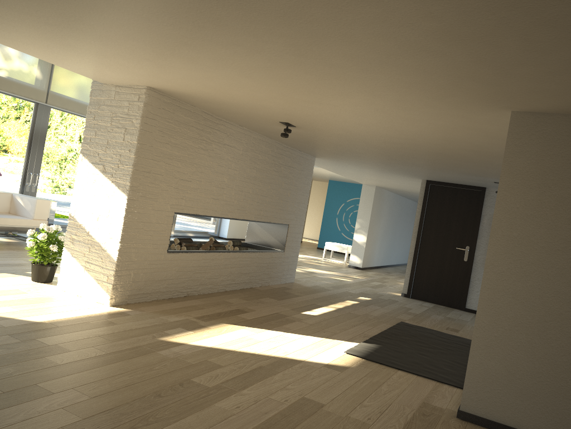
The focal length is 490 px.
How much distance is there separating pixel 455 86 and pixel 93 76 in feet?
10.1

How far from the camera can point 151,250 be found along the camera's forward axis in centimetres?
469

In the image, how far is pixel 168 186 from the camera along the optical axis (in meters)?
4.75

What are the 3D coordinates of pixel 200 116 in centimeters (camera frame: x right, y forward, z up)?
(-86, 502, 93)

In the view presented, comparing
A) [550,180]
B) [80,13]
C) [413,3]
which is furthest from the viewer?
[550,180]

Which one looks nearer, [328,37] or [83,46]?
[328,37]

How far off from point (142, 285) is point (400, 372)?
2.44 m

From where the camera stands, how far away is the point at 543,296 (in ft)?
9.63

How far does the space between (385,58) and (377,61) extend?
0.06m

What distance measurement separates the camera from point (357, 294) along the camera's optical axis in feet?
24.8

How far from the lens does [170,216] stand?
4.85 meters

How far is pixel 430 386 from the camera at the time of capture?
3641mm

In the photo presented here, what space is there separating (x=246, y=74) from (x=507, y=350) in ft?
7.90

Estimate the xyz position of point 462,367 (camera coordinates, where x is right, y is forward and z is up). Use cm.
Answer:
(153, 428, -138)

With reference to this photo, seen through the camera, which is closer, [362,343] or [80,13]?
[80,13]

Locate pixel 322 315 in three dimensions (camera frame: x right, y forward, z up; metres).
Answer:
(0.41, 5.53, -1.20)

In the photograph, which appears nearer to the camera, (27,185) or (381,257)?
(27,185)

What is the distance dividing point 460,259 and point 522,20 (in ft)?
21.1

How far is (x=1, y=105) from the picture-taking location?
7348mm

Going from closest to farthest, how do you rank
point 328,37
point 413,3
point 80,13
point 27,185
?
point 413,3 → point 328,37 → point 80,13 → point 27,185

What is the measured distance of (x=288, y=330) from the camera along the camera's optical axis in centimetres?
458

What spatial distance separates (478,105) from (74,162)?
24.2 ft

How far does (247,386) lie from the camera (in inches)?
119
